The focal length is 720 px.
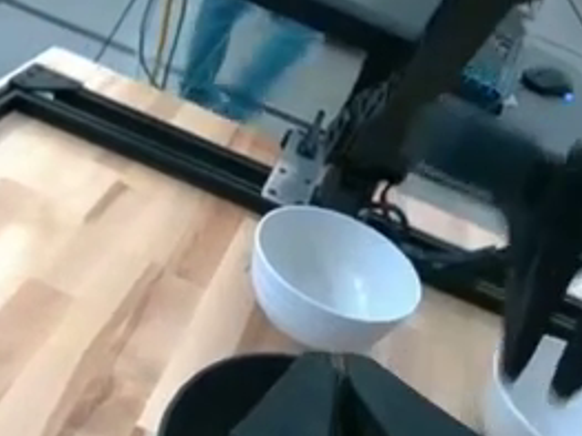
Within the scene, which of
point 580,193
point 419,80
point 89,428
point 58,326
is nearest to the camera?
point 580,193

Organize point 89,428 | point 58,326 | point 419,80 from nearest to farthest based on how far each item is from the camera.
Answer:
point 89,428
point 58,326
point 419,80

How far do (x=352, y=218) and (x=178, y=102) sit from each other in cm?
28.7

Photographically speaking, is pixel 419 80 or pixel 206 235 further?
pixel 206 235

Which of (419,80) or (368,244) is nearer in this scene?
(419,80)

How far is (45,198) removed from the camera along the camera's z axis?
0.66 m

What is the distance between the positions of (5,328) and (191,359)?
0.464 feet

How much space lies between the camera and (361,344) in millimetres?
585

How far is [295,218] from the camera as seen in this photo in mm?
656

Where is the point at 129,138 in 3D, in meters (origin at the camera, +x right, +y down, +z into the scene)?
(-0.176, -0.085, 0.778)

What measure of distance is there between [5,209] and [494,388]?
440 millimetres

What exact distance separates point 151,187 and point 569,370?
0.51 m

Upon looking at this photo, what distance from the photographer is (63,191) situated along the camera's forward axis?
67.5 cm

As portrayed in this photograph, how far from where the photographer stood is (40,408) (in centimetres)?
47.2

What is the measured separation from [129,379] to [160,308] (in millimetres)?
85

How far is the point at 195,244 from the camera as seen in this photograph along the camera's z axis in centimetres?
68.2

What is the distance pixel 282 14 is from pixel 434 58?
0.55m

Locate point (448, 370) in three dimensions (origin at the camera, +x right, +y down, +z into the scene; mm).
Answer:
(145, 142, 660)

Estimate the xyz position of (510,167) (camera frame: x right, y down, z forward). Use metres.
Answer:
(0.082, -0.019, 0.273)

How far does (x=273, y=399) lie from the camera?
8.6cm

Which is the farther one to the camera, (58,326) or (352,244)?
(352,244)

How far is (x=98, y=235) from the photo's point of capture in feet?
2.11

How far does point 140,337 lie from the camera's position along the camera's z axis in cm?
55.8
